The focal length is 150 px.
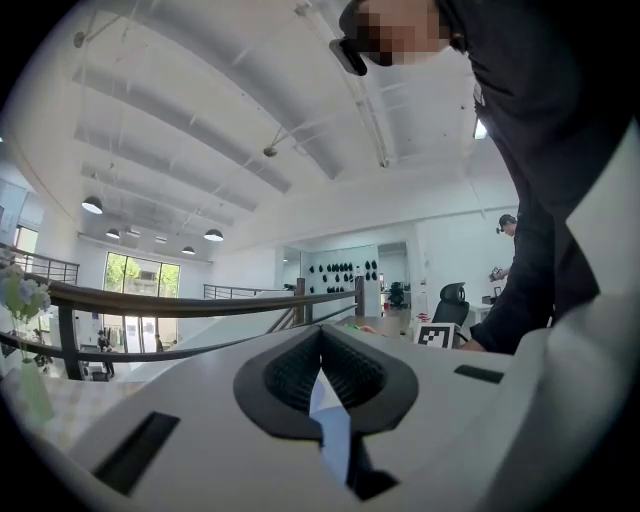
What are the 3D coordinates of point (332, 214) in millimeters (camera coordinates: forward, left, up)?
(3253, -300, 846)

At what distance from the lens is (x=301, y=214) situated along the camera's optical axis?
12.143ft

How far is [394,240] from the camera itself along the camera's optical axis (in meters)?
4.378

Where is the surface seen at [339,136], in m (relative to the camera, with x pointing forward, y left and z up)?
(2.343, -0.376, 2.123)

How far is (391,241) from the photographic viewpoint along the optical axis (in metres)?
4.491

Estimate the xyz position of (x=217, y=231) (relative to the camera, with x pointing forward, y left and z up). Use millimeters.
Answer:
(3531, 2662, 565)

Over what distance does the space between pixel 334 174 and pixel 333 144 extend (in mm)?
839

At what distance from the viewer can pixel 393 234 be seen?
13.221 feet

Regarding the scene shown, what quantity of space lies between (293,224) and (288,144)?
1.860 m

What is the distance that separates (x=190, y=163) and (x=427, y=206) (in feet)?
16.744

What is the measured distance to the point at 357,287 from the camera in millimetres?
2655

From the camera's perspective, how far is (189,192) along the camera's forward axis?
3447mm

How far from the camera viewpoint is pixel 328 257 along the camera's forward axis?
5.277 m

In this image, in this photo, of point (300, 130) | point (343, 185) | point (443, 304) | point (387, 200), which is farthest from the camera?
point (343, 185)

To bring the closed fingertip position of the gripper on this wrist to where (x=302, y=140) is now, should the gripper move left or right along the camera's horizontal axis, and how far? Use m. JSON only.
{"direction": "left", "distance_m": 0.303}

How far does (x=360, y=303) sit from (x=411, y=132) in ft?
10.341

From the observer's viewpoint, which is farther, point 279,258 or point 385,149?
point 279,258

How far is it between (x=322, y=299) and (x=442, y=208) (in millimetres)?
2532

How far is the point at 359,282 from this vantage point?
269.0 cm

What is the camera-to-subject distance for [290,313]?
3072 mm

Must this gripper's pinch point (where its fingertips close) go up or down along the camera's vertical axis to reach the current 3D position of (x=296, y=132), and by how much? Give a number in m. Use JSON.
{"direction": "up", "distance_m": 2.156}

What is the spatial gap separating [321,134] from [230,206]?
3.770 m

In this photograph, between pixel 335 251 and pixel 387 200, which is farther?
pixel 335 251

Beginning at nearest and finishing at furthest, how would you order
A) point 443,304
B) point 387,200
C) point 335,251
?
point 443,304
point 387,200
point 335,251

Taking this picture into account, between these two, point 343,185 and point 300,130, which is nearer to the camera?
point 300,130

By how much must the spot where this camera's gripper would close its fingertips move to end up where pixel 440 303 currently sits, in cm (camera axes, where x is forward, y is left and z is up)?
(102.2, -110.8, -41.2)

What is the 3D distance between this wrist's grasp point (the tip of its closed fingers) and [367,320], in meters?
1.635
